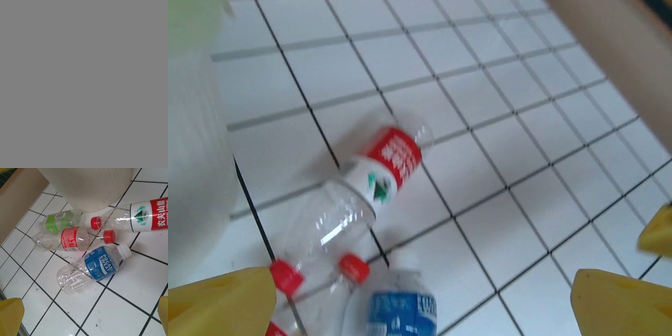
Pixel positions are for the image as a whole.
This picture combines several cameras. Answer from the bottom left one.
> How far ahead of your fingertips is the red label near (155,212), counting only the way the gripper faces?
Looks like 19.6 cm.
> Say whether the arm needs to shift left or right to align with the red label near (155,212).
Right, I think.
